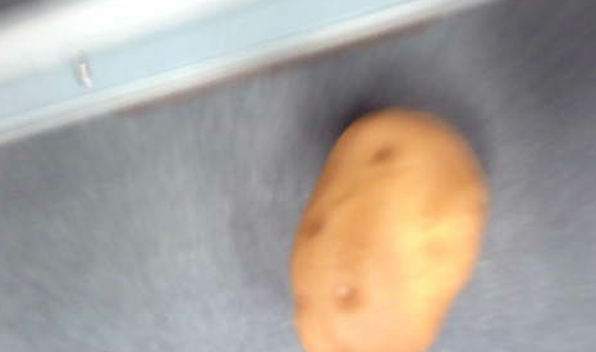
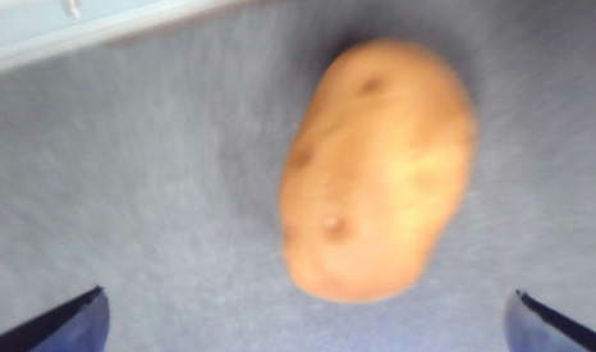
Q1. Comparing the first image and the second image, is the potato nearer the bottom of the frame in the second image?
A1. no

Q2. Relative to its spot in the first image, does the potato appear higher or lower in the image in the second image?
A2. higher

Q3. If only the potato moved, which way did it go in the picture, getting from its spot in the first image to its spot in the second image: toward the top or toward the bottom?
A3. toward the top

